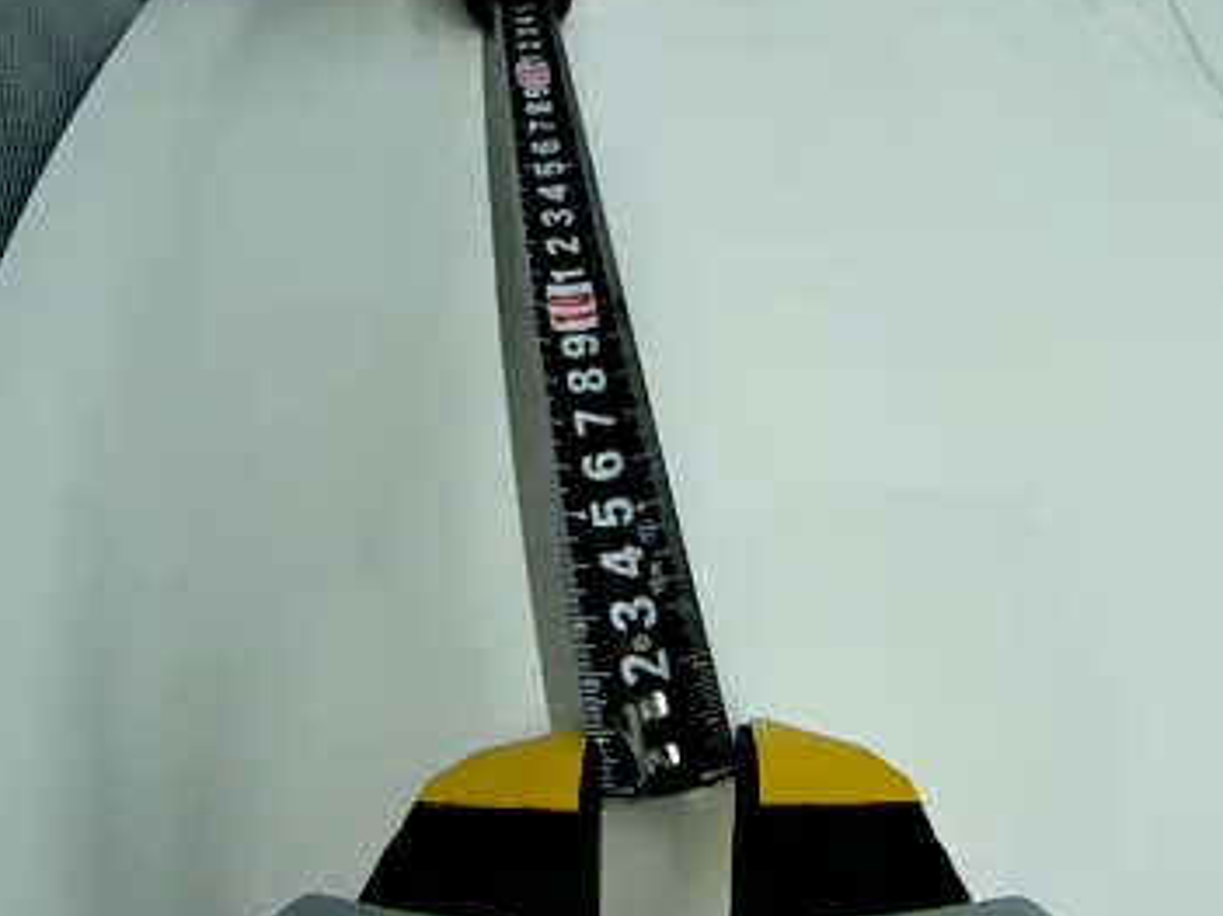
> The tape measure seen at [604, 541] width? Measure in centimetres. Tell me briefly.
3.0 cm wide.
